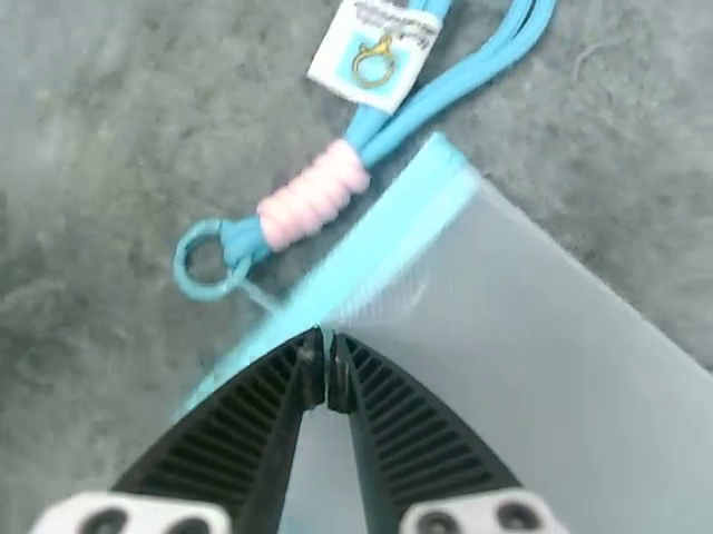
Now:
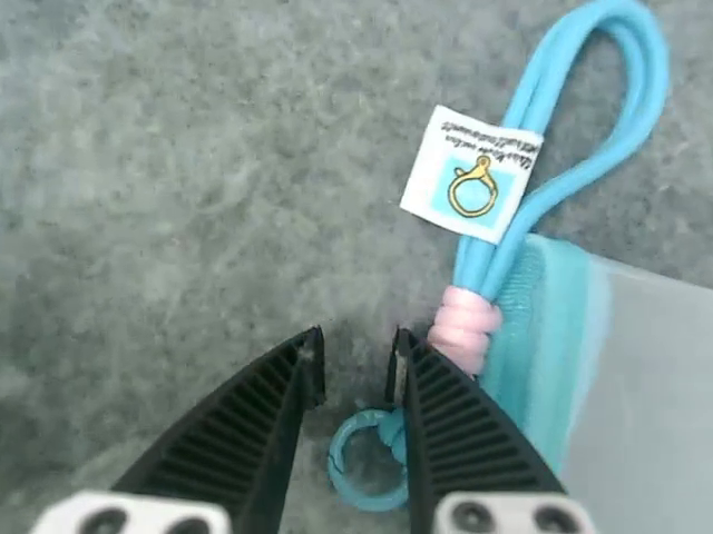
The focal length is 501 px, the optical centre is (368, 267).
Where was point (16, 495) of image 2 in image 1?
out of view
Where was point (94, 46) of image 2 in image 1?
out of view
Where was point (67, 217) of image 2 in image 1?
out of view
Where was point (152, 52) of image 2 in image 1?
out of view
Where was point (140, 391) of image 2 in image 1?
[45, 240]
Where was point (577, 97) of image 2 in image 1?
out of view
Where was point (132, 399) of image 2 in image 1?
[38, 249]
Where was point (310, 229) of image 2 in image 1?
[188, 85]
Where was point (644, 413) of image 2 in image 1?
[517, 236]
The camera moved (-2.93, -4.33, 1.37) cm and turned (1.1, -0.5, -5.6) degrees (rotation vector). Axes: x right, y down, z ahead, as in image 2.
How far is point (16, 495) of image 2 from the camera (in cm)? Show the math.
Match in image 1: out of view, so can't triangulate
Estimated depth ≈ 11.9 cm
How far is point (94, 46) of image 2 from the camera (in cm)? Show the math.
Match in image 1: out of view, so can't triangulate
Estimated depth ≈ 12.4 cm
